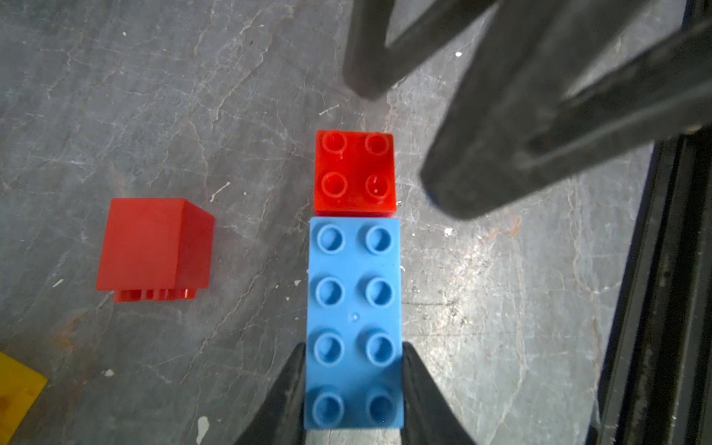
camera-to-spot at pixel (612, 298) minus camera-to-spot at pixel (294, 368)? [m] Around 0.080 metres.
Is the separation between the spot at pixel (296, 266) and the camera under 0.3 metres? Yes.
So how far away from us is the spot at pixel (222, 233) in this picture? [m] Around 0.144 metres.
